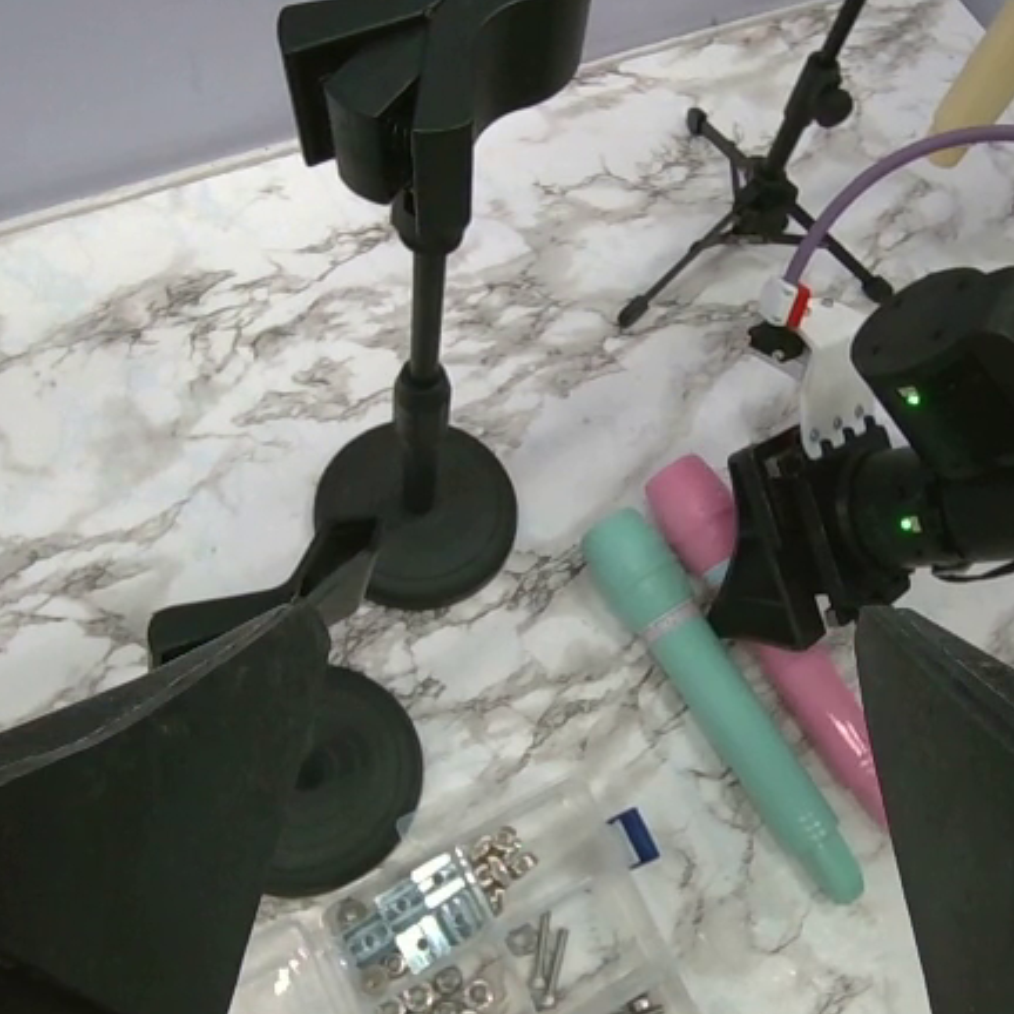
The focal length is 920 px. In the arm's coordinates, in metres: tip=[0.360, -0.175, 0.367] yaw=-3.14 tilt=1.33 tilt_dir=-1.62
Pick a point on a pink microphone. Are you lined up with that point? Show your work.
Pink microphone: at (688, 498)
Where the gripper would land, going straight down: (470, 850)
Offset right in the image: about 0.103 m
Offset up in the image: about 0.183 m
Image right, in the arm's axes = (cos(yaw), sin(yaw)) = (cos(-3.14), sin(-3.14)) = (-1.000, -0.002)
Image up, in the arm's axes = (-sin(yaw), cos(yaw)) = (0.002, -1.000)
Move = offset right * image right + offset up * image up = 0.103 * (-1.000, -0.002) + 0.183 * (0.002, -1.000) = (-0.103, -0.183) m
New position = tip + move = (0.360, -0.175) + (-0.103, -0.183) = (0.257, -0.358) m
Distance to move = sqrt((-0.103)^2 + (-0.183)^2) = 0.210 m
Lined up (within 0.02 m)? 0.210 >= 0.02, so no
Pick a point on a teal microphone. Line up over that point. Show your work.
Teal microphone: at (637, 573)
Where the gripper would land, going straight down: (470, 850)
Offset right in the image: about 0.074 m
Offset up in the image: about 0.137 m
Image right, in the arm's axes = (cos(yaw), sin(yaw)) = (cos(-3.14), sin(-3.14)) = (-1.000, -0.002)
Image up, in the arm's axes = (-sin(yaw), cos(yaw)) = (0.002, -1.000)
Move = offset right * image right + offset up * image up = 0.074 * (-1.000, -0.002) + 0.137 * (0.002, -1.000) = (-0.074, -0.137) m
New position = tip + move = (0.360, -0.175) + (-0.074, -0.137) = (0.286, -0.312) m
Distance to move = sqrt((-0.074)^2 + (-0.137)^2) = 0.156 m
Lined up to begin with (within 0.02 m)? 0.156 >= 0.02, so no
